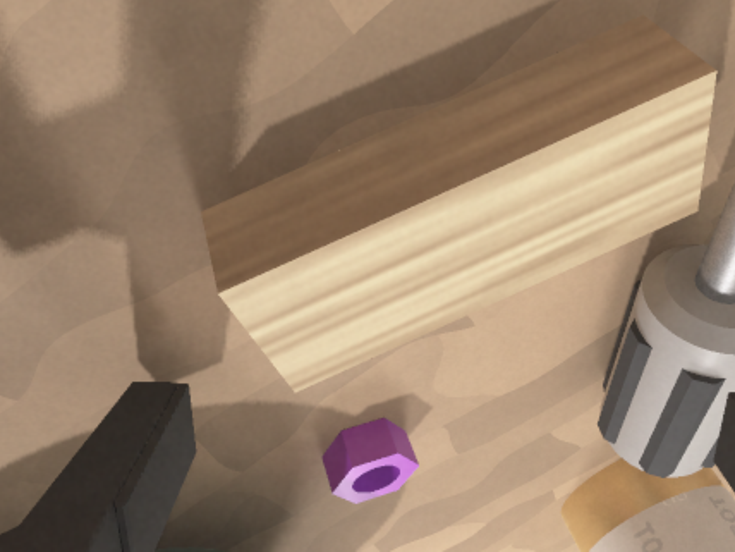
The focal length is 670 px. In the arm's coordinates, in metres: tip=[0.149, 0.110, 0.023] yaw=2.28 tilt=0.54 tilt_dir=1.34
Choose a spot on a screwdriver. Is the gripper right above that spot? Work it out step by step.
Screwdriver: pixel (716, 301)
Going straight down, the gripper lands at: (407, 318)
Offset right in the picture ~ 0.049 m
Offset up in the picture ~ 0.004 m
Picture right, in the arm's axes = (cos(yaw), sin(yaw)) = (cos(2.28), sin(2.28)) = (-0.651, 0.759)
Picture up, in the arm's axes = (-sin(yaw), cos(yaw)) = (-0.759, -0.651)
Move = offset right * picture right + offset up * picture up = 0.049 * (-0.651, 0.759) + 0.004 * (-0.759, -0.651) = (-0.035, 0.035) m
Target = tip + move = (0.149, 0.110) + (-0.035, 0.035) = (0.114, 0.145) m
Length of the move = sqrt((-0.035)**2 + 0.035**2) = 0.049 m
Lined up (within 0.02 m)? 0.049 >= 0.02, so no
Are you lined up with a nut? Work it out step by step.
Nut: pixel (364, 454)
Going straight down, the gripper lands at: (407, 318)
Offset right in the picture ~ -0.011 m
Offset up in the picture ~ -0.029 m
Picture right, in the arm's axes = (cos(yaw), sin(yaw)) = (cos(2.28), sin(2.28)) = (-0.651, 0.759)
Picture up, in the arm's axes = (-sin(yaw), cos(yaw)) = (-0.759, -0.651)
Move = offset right * picture right + offset up * picture up = -0.011 * (-0.651, 0.759) + (-0.029) * (-0.759, -0.651) = (0.029, 0.011) m
Target = tip + move = (0.149, 0.110) + (0.029, 0.011) = (0.178, 0.121) m
Length of the move = sqrt(0.029**2 + 0.011**2) = 0.031 m
Lined up (within 0.02 m)? 0.031 >= 0.02, so no
